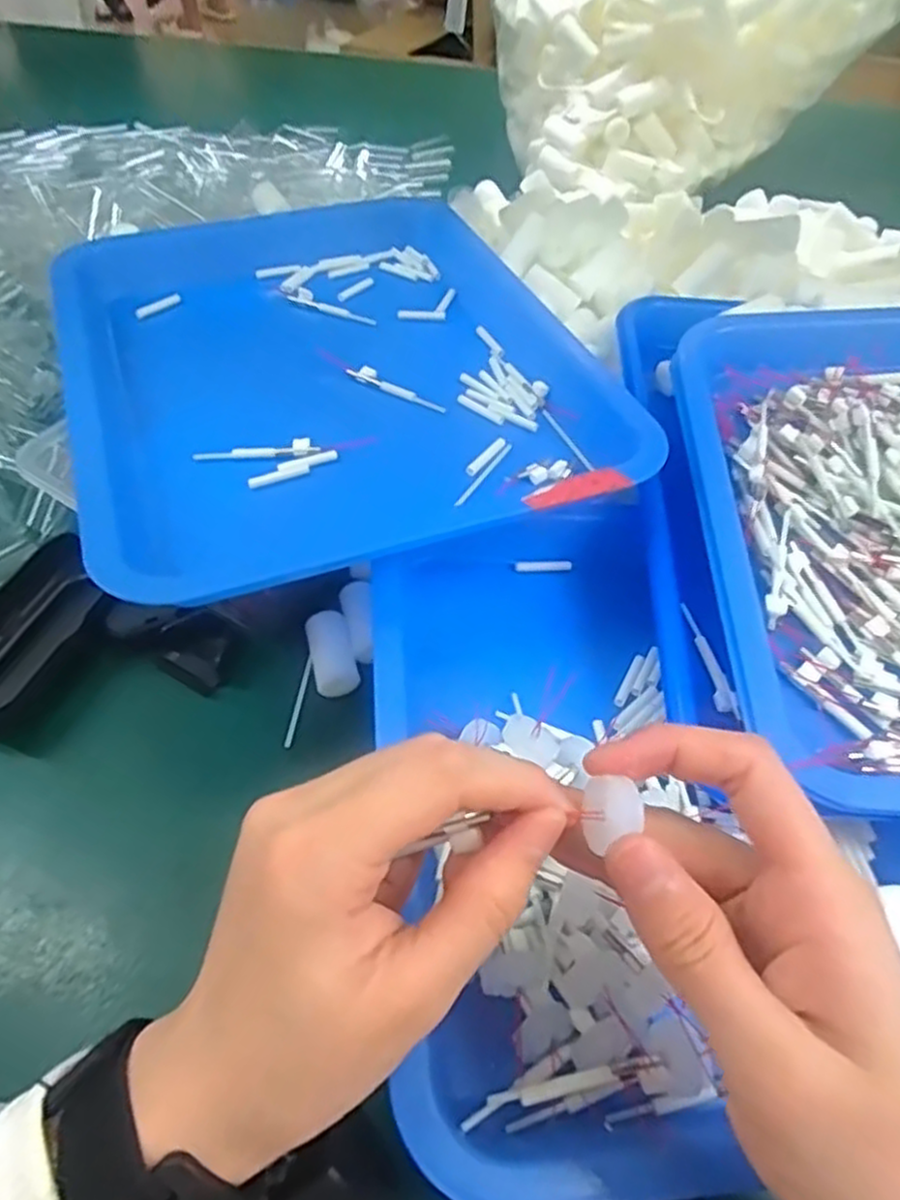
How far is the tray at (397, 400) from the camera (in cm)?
42.7
